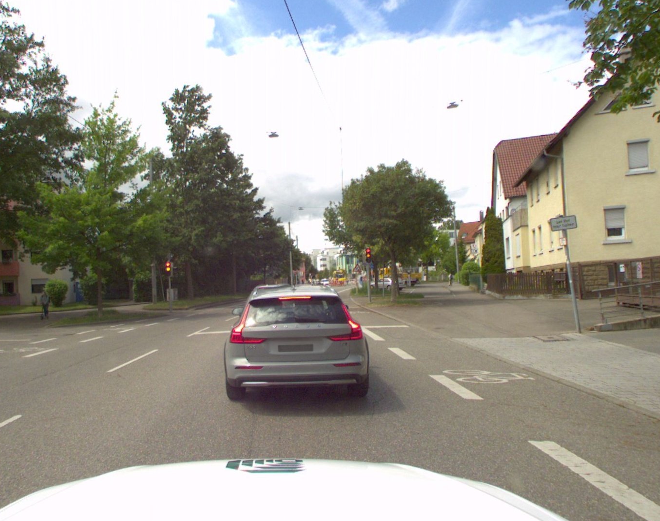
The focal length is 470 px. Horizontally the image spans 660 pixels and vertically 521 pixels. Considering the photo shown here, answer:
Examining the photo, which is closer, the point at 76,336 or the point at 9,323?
the point at 76,336

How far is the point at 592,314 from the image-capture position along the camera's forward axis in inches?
644

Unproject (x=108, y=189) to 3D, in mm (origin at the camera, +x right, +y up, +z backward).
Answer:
(-11289, 3565, -22489)

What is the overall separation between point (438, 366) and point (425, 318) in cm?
913

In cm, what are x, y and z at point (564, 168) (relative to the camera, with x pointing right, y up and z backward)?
(1090, 429, -2473)

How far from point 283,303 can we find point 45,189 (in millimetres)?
25205

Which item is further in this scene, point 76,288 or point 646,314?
point 76,288

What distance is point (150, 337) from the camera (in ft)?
48.0

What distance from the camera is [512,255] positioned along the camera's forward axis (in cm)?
3842

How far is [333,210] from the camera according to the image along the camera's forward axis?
42076mm

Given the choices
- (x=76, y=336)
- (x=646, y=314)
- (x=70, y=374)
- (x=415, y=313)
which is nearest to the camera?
(x=70, y=374)

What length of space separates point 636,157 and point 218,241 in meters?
32.9

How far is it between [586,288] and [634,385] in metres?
17.2

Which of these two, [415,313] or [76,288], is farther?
[76,288]

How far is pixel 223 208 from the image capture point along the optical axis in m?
34.2

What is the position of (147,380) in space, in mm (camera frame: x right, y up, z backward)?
(-3080, -1992, -7414)

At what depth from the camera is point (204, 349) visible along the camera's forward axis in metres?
11.0

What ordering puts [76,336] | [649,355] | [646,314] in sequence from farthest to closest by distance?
[76,336], [646,314], [649,355]

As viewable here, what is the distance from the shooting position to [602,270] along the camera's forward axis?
24.1 meters

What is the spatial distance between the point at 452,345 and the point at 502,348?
1053 millimetres

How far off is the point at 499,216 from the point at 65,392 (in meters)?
40.3

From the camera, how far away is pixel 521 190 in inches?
1637

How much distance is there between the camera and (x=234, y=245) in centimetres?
4874
